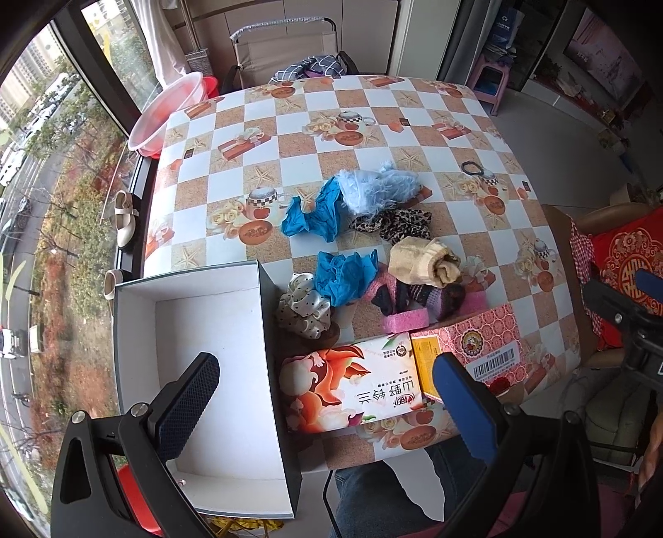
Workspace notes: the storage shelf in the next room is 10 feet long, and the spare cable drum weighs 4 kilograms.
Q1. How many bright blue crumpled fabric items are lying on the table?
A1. Two

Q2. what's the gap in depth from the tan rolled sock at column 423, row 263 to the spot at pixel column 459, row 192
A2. 131 mm farther.

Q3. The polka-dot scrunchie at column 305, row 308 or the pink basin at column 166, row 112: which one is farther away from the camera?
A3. Looks like the pink basin.

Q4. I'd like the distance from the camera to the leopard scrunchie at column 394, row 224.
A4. The leopard scrunchie at column 394, row 224 sits about 351 mm away.

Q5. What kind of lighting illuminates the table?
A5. Natural daylight

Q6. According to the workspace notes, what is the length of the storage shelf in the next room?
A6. 10 feet

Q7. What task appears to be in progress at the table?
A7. Sorting or packing small items

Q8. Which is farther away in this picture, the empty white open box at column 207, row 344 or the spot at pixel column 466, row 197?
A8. I think the spot at pixel column 466, row 197.

